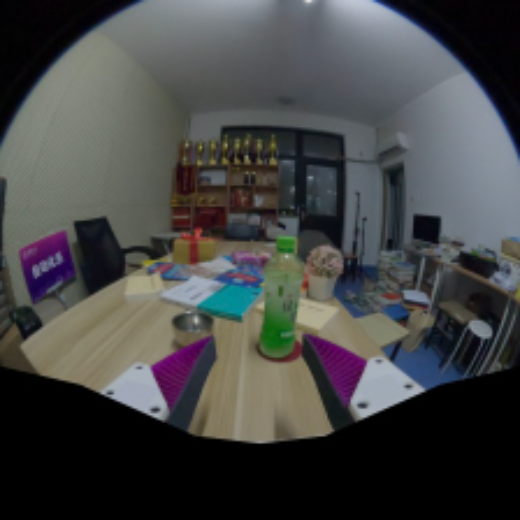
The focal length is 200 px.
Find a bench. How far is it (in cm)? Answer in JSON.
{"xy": [105, 333], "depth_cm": 34.0}
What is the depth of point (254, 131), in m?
3.063
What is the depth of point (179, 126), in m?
2.725
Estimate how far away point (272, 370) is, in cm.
31.1
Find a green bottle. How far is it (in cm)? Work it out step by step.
Position in the image: (282, 302)
Edges: (266, 296), (299, 300)
Span in the image = sqrt((299 - 266)^2 + (300 - 296)^2) = 33 px
Physical span ≈ 4.9 cm
Distance from the camera = focal length * physical span / span in the image = 200 * 4.9 / 33 = 29.7 cm
